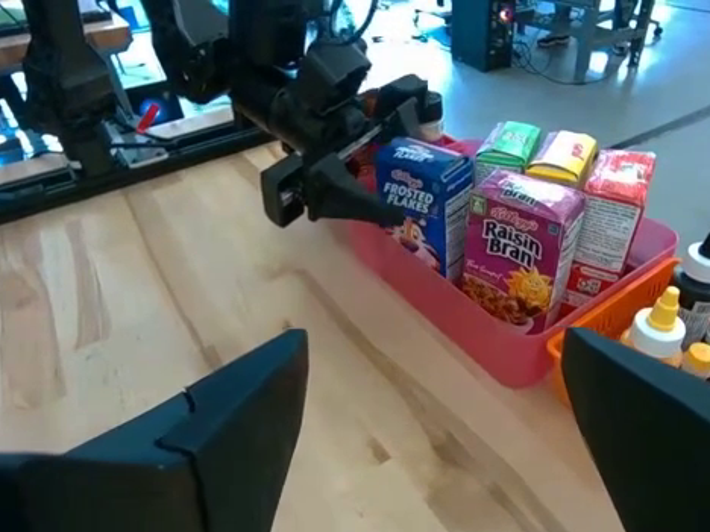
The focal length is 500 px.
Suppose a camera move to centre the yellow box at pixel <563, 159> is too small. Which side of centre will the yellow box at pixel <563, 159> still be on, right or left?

right

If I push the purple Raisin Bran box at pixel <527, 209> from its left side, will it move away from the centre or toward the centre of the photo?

away from the centre

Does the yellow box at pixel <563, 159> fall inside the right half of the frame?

yes

